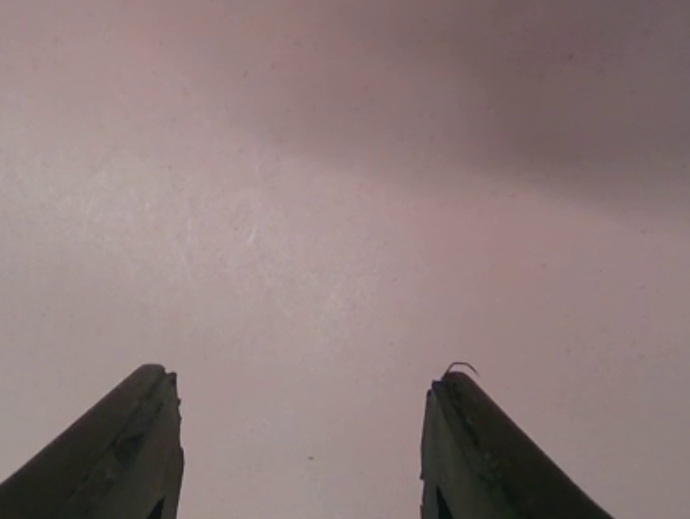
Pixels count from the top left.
(1) How much left-right adjustment before the fingers are lined up with the pink tray @ [267, 21] (centimeters)? Answer in a sentence.
Solution: In the left-right direction, the pink tray @ [267, 21] is displaced from the claw by 0.8 centimeters to the left.
(2) In camera terms, does the TCP go up or down to point at the pink tray @ [267, 21]? Answer in a sentence.
Solution: Going by the hand-eye camera, the hand must shift toward the pink tray @ [267, 21] up.
